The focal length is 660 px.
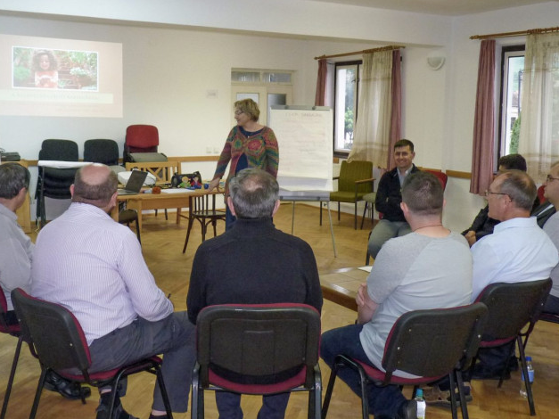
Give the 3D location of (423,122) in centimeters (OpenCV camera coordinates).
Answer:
(180, -109, 837)

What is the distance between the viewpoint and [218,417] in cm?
290

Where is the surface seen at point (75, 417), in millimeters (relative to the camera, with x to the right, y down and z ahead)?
(-957, 976, 3067)

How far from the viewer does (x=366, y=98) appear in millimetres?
9002

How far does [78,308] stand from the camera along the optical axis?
2460 millimetres

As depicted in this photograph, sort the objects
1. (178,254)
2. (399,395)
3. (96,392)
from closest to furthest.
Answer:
(399,395)
(96,392)
(178,254)

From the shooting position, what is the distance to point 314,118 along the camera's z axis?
7000 mm

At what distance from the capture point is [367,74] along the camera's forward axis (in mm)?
9010

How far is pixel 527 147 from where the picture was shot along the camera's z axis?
22.5 feet

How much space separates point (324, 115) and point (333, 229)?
1.85 meters

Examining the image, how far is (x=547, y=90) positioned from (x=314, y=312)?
5429 mm

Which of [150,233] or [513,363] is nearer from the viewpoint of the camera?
[513,363]

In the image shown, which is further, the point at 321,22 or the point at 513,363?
the point at 321,22

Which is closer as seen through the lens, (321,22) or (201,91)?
(321,22)

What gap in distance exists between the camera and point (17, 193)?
323 cm

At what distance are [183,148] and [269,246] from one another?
733 centimetres

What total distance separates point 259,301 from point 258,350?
0.60ft

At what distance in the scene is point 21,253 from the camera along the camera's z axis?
10.1ft

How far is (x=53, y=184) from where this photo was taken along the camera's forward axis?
24.4ft

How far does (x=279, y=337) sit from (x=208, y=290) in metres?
0.33

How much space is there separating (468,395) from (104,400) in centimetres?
180

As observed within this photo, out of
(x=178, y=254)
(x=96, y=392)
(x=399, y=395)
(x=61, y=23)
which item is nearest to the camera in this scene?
(x=399, y=395)

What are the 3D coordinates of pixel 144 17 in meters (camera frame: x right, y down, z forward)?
(-1.21, -1.73, 5.99)
